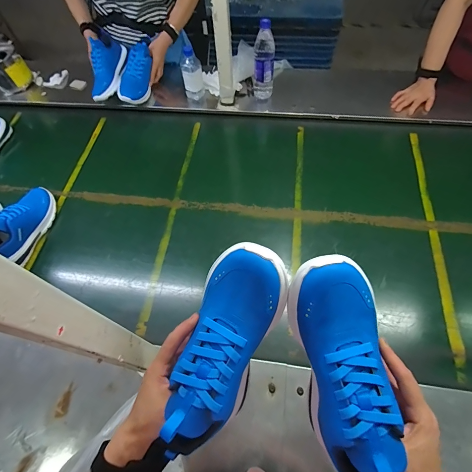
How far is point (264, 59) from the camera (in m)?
0.93
